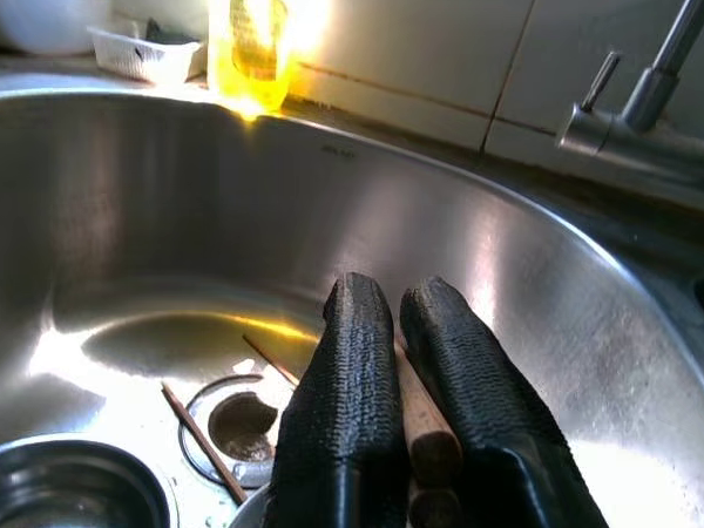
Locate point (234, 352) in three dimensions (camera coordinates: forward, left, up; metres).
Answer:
(0.449, 0.111, -0.083)

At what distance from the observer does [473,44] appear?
1.323ft

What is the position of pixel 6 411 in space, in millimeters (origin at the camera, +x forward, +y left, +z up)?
(349, 252, -107)

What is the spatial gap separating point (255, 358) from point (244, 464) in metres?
0.105

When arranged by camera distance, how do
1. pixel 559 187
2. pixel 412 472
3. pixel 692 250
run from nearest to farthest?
pixel 412 472, pixel 692 250, pixel 559 187

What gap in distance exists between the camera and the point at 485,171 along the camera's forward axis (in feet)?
1.324

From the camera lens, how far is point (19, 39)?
0.395 metres

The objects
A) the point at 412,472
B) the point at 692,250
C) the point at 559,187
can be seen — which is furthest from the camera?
the point at 559,187

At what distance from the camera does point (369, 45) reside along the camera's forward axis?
428 millimetres

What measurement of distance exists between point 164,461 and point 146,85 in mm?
309

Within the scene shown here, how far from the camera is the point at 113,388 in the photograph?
392mm

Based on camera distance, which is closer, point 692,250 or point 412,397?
point 412,397

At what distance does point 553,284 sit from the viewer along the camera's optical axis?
33.6cm

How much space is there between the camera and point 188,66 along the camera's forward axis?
425mm

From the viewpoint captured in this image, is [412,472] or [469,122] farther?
[469,122]

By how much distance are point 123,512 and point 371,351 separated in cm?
29.1

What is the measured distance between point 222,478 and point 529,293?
26.5 centimetres

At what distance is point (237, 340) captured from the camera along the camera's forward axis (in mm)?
458

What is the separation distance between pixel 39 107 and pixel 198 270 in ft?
0.623

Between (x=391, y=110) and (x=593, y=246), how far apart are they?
224 mm

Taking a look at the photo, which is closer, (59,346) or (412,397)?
(412,397)

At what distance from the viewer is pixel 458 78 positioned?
0.419 m

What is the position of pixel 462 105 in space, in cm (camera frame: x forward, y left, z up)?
(42.8, -10.1, 14.5)
